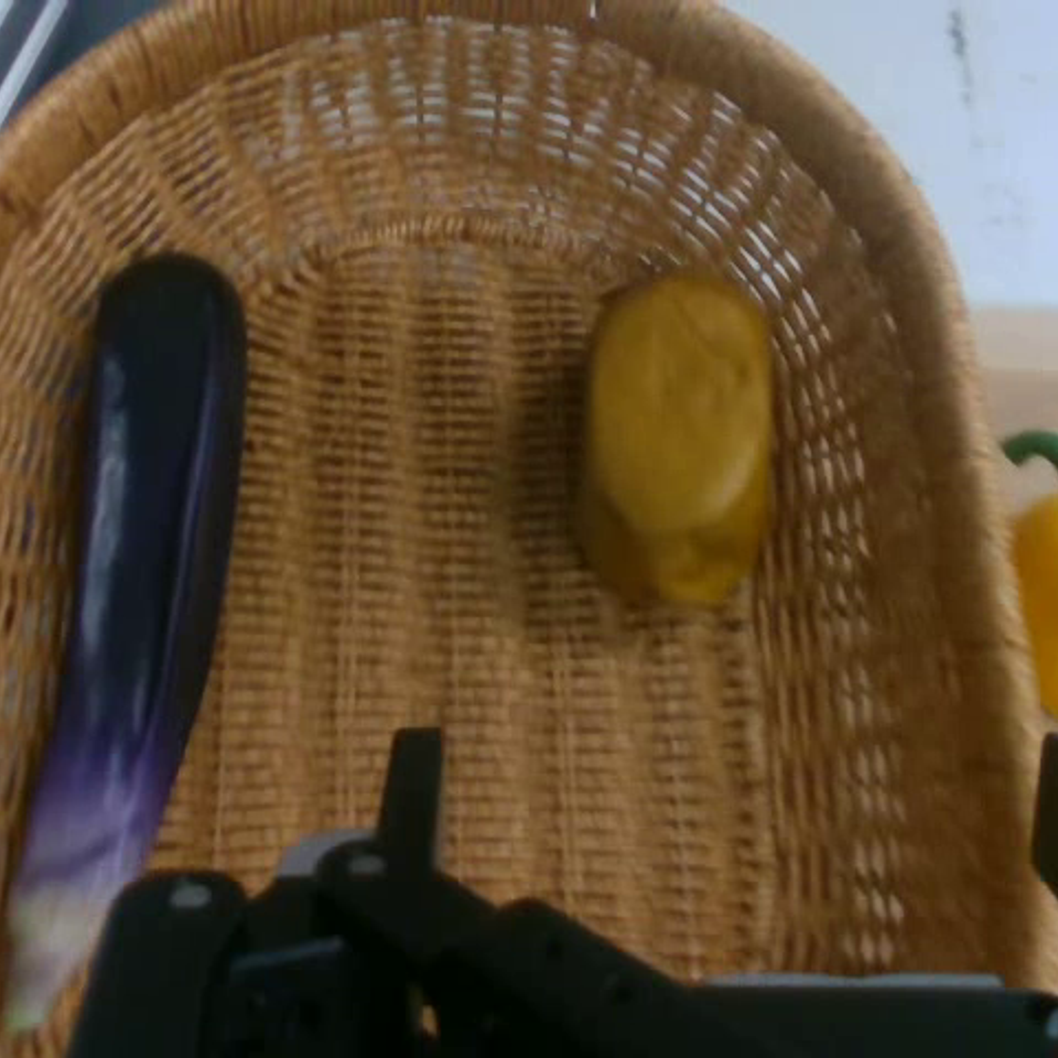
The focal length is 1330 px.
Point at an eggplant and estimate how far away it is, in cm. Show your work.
Position in the image: (162, 457)
Endpoints: (83, 961), (190, 259)
Apparent span = √((190 − 83)² + (961 − 259)²) = 710 px
Actual span ≈ 18.2 cm
Depth = focal length × actual span / apparent span = 1330 × 18.2 / 710 = 34.1 cm
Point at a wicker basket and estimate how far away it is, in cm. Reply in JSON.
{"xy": [779, 781], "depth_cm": 35.1}
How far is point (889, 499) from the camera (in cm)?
33.9
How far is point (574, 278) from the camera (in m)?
0.403
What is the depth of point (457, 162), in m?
0.404
